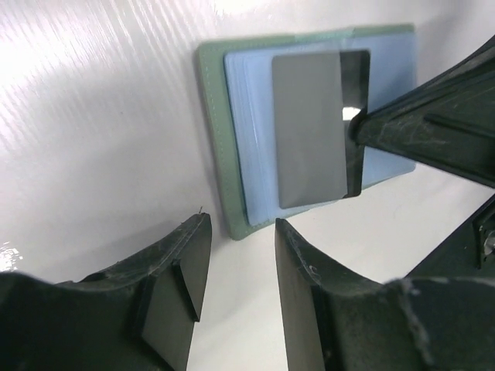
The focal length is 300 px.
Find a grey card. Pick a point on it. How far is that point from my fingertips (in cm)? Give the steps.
Where the fingertips would meet: pixel (239, 217), depth ≈ 15.0 cm
Grey card: pixel (310, 135), depth ≈ 16.9 cm
Ahead = object depth - fingertip depth = 16.9 - 15.0 = 1.9 cm
Right of the fingertips ≈ 3.9 cm
Down from the fingertips ≈ -4.4 cm
Total distance = sqrt(ahead^2 + right^2 + down^2) = sqrt(1.9^2 + 3.9^2 + (-4.4)^2) = 6.2 cm
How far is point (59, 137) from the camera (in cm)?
12.4
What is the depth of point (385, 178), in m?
0.219
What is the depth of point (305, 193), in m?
0.181
